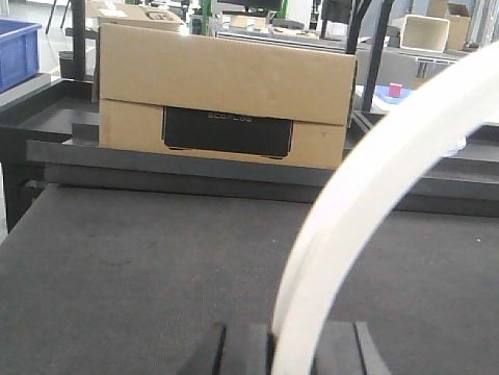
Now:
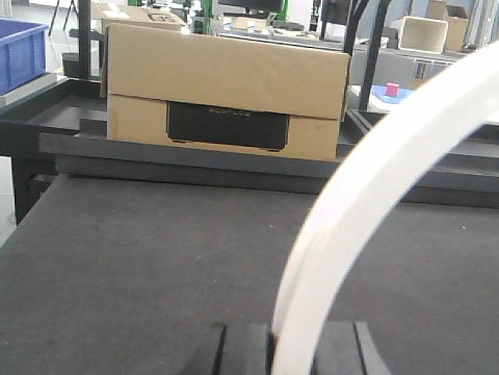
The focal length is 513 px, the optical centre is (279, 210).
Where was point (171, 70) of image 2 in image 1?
[167, 73]
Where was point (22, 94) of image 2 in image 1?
[13, 96]
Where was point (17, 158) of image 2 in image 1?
[7, 164]
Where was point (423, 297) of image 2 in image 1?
[439, 319]
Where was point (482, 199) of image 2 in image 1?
[495, 208]
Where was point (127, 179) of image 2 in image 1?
[121, 188]
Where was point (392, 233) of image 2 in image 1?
[402, 247]
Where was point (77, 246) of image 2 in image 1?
[65, 264]
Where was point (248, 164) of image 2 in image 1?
[249, 172]
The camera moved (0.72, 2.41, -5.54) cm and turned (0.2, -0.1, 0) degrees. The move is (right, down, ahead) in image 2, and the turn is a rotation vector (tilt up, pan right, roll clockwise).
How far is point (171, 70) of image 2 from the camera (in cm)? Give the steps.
Match in image 1: (167, 73)
Lens distortion: small
Without the rotation = (167, 73) rotated by (-0.2, 0.1, 0) degrees = (168, 75)
Shift in y = 75 - 70 = 5 px, too small to triangulate
Estimated depth ≈ 97.0 cm
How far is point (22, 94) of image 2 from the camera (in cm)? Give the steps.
Match in image 1: (13, 96)
Lens distortion: small
Without the rotation = (13, 96) rotated by (-0.2, 0.1, 0) degrees = (14, 98)
Shift in x = 14 - 22 = -8 px, too small to triangulate
Estimated depth ≈ 159.1 cm
